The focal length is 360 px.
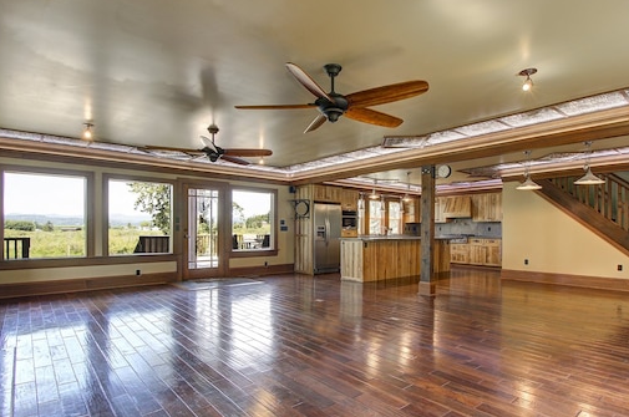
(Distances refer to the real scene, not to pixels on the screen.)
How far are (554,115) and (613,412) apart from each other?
3511 mm

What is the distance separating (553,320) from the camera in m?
4.38

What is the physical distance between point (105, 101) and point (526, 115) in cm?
509

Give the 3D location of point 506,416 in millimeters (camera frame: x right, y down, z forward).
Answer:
(1209, 1312, 2119)

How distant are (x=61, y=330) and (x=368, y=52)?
4.39 meters

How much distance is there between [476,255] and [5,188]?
1114cm

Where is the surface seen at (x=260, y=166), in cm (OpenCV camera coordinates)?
(-123, -96, 846)

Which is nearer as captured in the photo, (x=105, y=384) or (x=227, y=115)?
(x=105, y=384)

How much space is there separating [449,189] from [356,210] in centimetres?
321

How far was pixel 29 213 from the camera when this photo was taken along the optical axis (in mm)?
6503

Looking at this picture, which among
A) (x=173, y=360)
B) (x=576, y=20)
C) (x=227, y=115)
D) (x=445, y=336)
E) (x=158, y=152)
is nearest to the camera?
(x=576, y=20)

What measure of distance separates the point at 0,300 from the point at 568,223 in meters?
10.7

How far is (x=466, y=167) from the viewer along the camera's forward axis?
25.8 ft

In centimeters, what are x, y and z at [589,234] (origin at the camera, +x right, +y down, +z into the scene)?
(570, 55, 709)

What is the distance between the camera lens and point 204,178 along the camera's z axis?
8350 mm

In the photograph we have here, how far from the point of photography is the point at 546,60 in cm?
304

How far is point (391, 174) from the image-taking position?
911 cm

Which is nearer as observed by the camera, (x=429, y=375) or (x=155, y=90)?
(x=429, y=375)

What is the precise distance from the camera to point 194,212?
27.9 feet

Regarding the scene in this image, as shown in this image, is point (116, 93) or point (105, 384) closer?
point (105, 384)

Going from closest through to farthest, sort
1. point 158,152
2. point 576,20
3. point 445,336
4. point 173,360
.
point 576,20 → point 173,360 → point 445,336 → point 158,152

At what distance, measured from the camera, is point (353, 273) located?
25.5ft

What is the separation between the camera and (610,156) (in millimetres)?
6318
